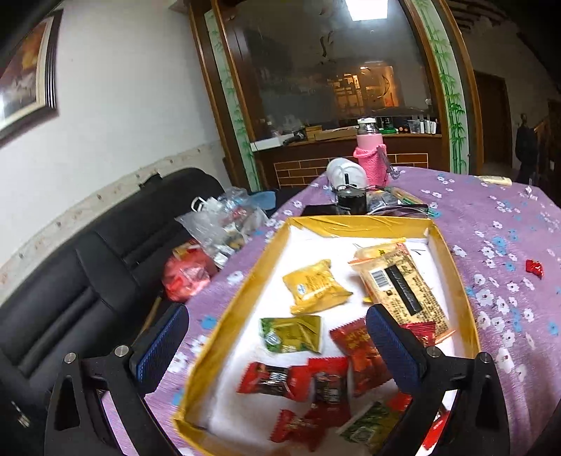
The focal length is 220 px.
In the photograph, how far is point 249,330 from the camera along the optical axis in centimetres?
22.2

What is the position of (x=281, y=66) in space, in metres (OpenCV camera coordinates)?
(0.033, -1.198, 1.110)

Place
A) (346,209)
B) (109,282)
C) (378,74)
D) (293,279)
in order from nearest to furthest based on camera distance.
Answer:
(293,279) < (346,209) < (109,282) < (378,74)

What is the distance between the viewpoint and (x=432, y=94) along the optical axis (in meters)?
0.763

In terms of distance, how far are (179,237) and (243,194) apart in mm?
437

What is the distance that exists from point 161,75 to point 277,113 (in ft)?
3.174

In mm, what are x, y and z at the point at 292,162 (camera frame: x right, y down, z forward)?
(99, -501, 1300)

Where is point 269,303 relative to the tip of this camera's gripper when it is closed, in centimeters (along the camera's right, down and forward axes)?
(-0.8, 3.9, 11.9)

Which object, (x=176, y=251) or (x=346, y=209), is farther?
(x=176, y=251)

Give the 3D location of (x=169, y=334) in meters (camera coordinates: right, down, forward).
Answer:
(-0.047, 0.041, 0.080)

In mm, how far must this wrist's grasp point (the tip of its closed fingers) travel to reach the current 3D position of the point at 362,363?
88

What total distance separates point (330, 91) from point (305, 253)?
1.295m

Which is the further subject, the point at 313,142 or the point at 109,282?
the point at 313,142

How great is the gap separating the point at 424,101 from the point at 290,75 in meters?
0.885

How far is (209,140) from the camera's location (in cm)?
160.9

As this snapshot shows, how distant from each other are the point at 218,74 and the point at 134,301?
5.326ft

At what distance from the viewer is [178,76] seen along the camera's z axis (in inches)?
47.43

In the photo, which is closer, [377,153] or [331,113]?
[377,153]

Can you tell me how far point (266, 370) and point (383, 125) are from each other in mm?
1405

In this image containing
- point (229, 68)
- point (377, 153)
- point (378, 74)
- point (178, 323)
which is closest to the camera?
point (178, 323)

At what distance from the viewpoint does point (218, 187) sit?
4.573ft

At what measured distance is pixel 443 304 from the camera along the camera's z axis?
0.180 m

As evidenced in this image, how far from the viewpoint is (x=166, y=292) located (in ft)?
2.835

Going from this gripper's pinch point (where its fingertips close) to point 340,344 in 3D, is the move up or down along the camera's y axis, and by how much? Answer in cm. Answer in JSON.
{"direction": "down", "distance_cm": 5.6}

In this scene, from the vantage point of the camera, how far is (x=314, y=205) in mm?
469

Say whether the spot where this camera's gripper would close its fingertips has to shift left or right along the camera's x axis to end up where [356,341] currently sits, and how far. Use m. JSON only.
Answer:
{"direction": "right", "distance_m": 0.066}

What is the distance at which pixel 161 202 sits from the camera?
3.425 feet
